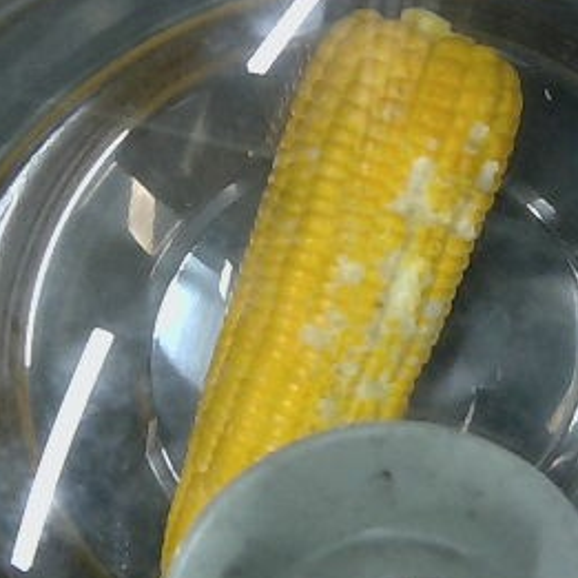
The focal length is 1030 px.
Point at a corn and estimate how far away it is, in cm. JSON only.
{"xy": [404, 116], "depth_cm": 22.0}
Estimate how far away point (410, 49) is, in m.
0.219
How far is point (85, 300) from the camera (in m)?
0.267
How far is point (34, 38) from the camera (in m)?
0.190
